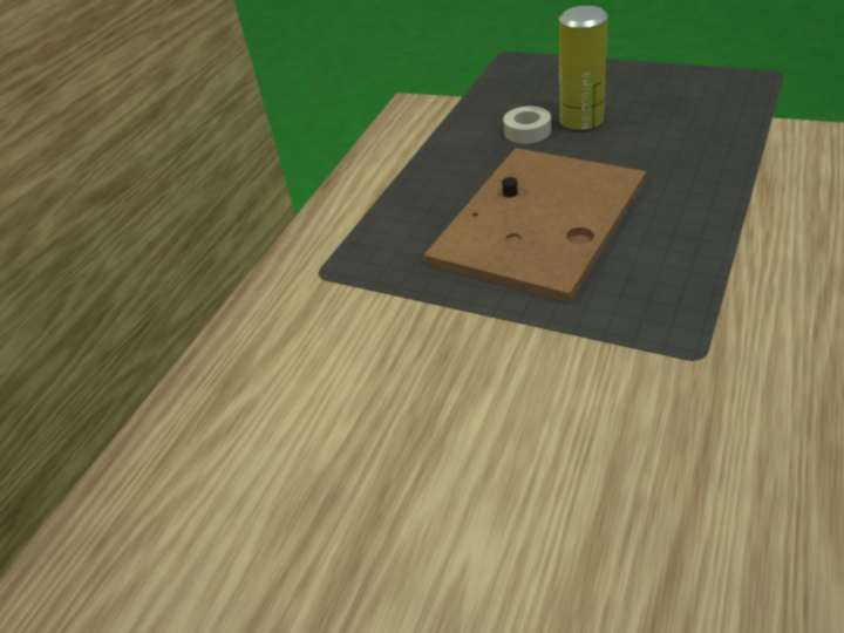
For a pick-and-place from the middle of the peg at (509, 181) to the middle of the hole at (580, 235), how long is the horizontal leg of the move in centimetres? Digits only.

11

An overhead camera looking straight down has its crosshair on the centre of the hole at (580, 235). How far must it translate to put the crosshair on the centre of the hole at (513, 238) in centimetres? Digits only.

7

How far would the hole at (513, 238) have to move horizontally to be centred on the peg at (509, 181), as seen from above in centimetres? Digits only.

8

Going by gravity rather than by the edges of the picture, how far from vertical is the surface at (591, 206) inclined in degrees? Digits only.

90

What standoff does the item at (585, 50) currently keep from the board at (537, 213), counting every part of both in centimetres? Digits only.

7

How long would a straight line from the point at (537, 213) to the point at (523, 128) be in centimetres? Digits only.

17

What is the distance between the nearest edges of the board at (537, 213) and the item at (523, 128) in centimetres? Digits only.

3

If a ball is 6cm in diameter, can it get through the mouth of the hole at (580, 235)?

no

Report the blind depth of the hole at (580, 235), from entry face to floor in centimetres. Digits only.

1

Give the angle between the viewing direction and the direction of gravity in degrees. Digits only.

48

